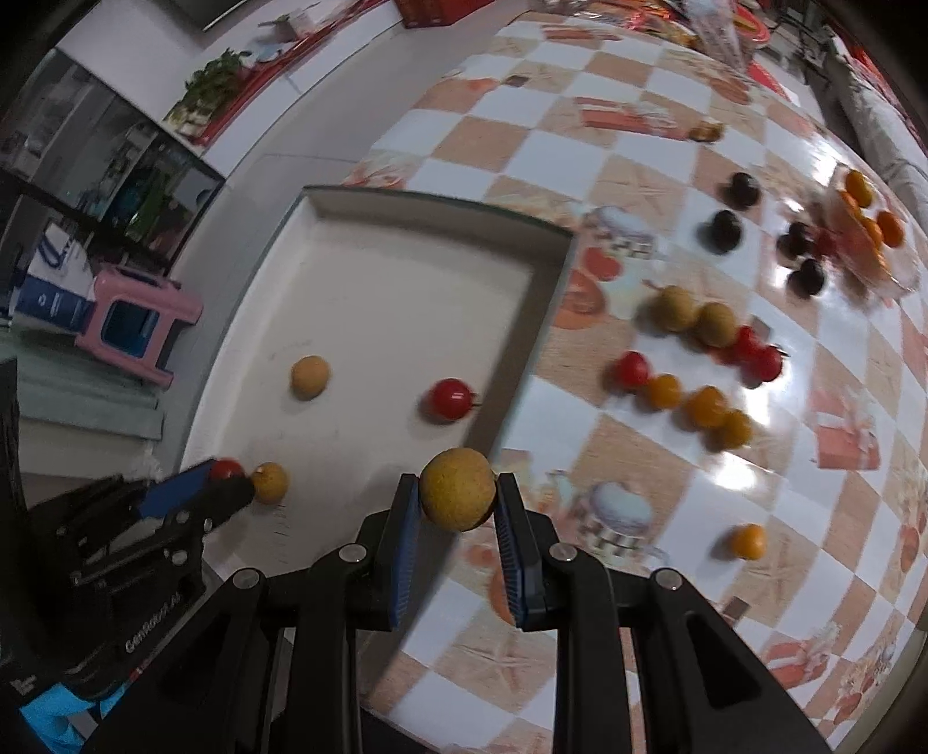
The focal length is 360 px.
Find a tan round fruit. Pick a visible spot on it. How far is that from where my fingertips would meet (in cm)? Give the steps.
Where the fingertips would meet: pixel (458, 494), depth ≈ 12.9 cm
Tan round fruit: pixel (459, 488), depth ≈ 10.9 cm
Ahead = object depth - fingertip depth = 10.9 - 12.9 = -2.0 cm
Right of the fingertips ≈ 0.0 cm
Down from the fingertips ≈ -0.8 cm
Distance = √(ahead² + right² + down²) = √((-2.0)² + 0.0² + (-0.8)²) = 2.2 cm
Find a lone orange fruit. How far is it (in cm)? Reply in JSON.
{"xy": [746, 540], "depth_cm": 13.5}
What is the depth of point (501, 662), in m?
0.172
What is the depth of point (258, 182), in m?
1.166
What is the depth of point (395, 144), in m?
0.259
